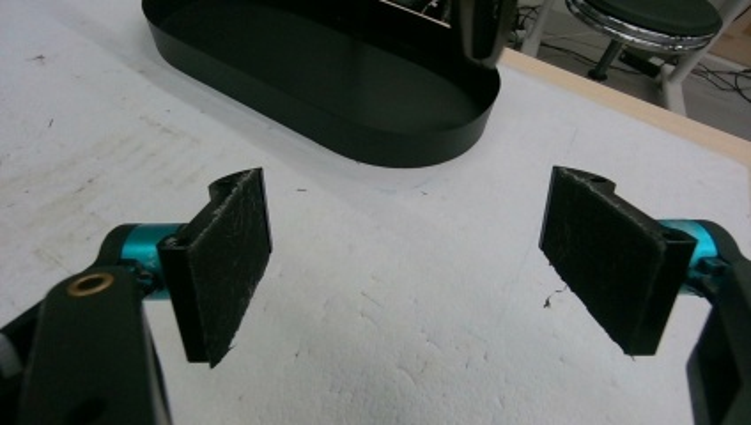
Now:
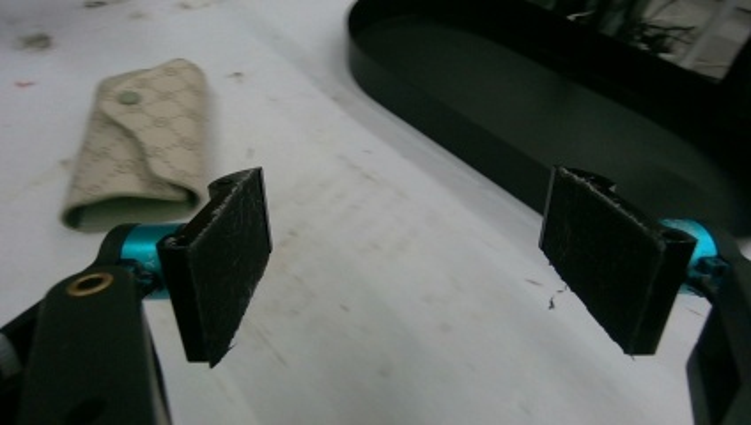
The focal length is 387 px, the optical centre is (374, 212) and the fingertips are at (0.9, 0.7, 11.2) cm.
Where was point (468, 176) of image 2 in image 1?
[257, 120]
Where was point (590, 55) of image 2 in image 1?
[373, 18]
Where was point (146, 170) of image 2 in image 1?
out of view
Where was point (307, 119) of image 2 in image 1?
[111, 90]
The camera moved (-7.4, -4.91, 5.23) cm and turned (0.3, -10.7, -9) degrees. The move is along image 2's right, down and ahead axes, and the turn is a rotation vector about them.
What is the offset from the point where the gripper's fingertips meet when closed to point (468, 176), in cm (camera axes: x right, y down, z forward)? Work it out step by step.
Same point in image 1: (257, 120)
Lens distortion: small
Without the rotation = (257, 120) rotated by (-0.3, 10.7, 9) degrees = (347, 114)
Parallax in x = 347 − 468 = -121 px
Pixels from centre = 347 − 374 = -27 px
Depth = (focal length × move right − pixels from centre × move ahead) ÷ parallax = (387 × (-7.4) − (-27) × 5.23) ÷ (-121) = (-2863.8 − (-141.21)) ÷ (-121) = -2722.59 ÷ (-121) = 22.5 cm
Right of the camera = (x − centre x) × depth ÷ focal length = (468 − 374) × 22.5 ÷ 387 = 5.5 cm
Down from the camera = (y − centre y) × depth ÷ focal length = (176 − 212) × 22.5 ÷ 387 = -2.1 cm
Offset = (right, down, depth) − fingertips = (5.5, -2.1, 22.5) − (0.9, 0.7, 11.2) = (4.6, -2.8, 11.3) cm
If I closed now, would that point be between the fingertips? no
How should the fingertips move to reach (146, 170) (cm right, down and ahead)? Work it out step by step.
Same point in image 1: out of view, so can't triangulate
Depth ≈ 19.4 cm
Right of the camera = (x − centre x) × depth ÷ focal length = (146 − 374) × 19.4 ÷ 387 = -11.4 cm
Down from the camera = (y − centre y) × depth ÷ focal length = (170 − 212) × 19.4 ÷ 387 = -2.1 cm
Offset = (right, down, depth) − fingertips = (-11.4, -2.1, 19.4) − (0.9, 0.7, 11.2) = (-12.3, -2.8, 8.2) cm
If I closed now, would that point be between the fingertips? no
